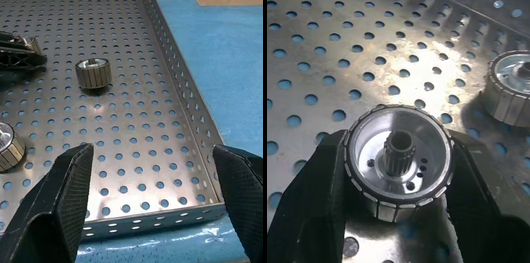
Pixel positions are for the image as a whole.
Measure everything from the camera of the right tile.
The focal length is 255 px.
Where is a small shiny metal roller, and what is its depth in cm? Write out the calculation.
Location: (399, 162)
Edge pixels: (374, 109), (425, 204)
Size in the image = √((425 − 374)² + (204 − 109)²) = 108 px
Physical size ≈ 4.0 cm
Distance = focal length × physical size ÷ size in the image = 255 × 4.0 ÷ 108 = 9.4 cm
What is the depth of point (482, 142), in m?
0.13
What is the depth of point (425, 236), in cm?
9.5
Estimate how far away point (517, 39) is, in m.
0.19
